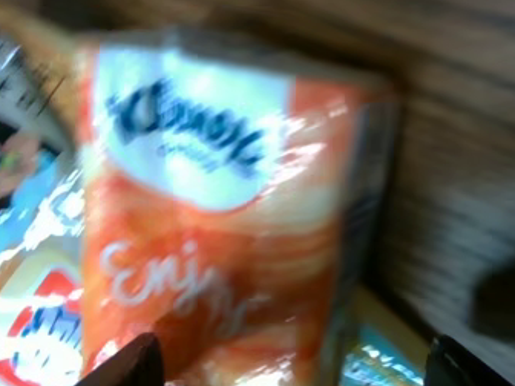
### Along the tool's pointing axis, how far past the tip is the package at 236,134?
0.2 inches.

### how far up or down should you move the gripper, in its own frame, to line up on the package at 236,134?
Up: 1.7 inches.

